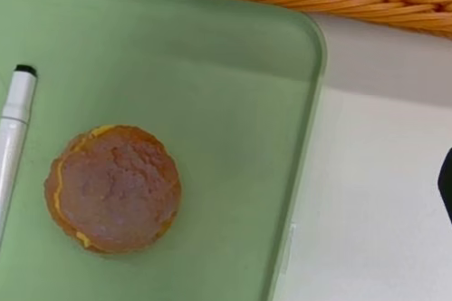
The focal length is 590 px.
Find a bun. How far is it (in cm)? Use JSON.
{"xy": [114, 188], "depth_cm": 31.1}
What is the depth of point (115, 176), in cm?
31.2
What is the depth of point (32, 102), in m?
0.392
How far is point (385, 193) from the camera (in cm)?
34.1
